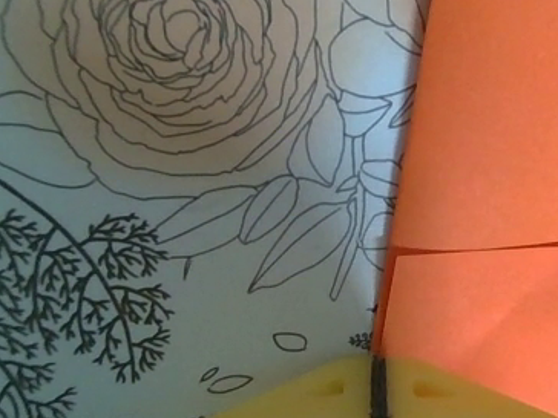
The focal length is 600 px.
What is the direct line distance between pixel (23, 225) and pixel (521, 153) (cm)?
They're about 7.0 cm apart.
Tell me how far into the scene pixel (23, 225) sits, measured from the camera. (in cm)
It's roughly 7.6 cm from the lens.
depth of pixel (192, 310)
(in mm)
The camera is 85 mm from pixel (192, 310).
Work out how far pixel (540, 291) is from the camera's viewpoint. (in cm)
Looks like 9.7 cm.
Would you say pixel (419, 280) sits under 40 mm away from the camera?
No
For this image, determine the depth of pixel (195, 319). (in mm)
Around 85 mm.
